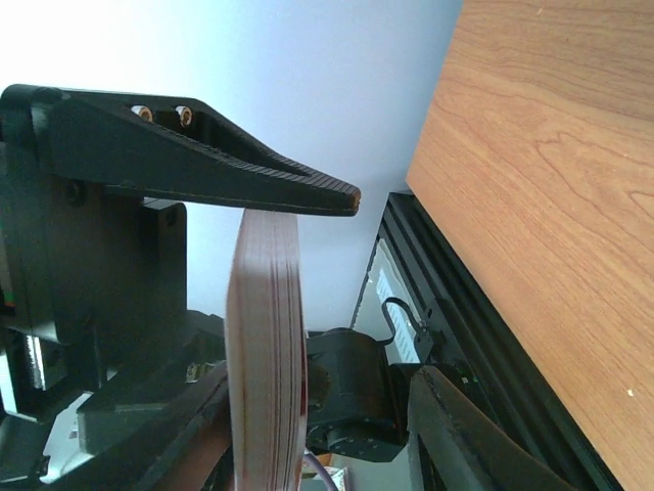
<question>Can you tell me whether point (418, 81) or point (206, 202) is closer to the camera? Reply in plain English.</question>
<answer>Comparing point (418, 81) with point (206, 202), the nearer to the camera is point (206, 202).</answer>
<question>Tell me the distance from the camera to point (345, 136). Reply in plain English.</question>
<answer>The z-distance from the camera to point (345, 136) is 52cm.</answer>
<question>Point (604, 137) — depth? Reply in plain English.</question>
<answer>The camera sees point (604, 137) at a depth of 23cm.</answer>
<question>I want to know how far point (517, 432) is from the camera. Reply in plain English.</question>
<answer>Along the camera's viewing axis, point (517, 432) is 28cm out.</answer>
<question>depth from camera for point (92, 297)
Reply in plain English.</question>
<answer>The distance from the camera to point (92, 297) is 12cm.</answer>
<question>How much distance separates the camera from point (171, 267)? Reply in plain English.</question>
<answer>The camera sees point (171, 267) at a depth of 16cm.</answer>
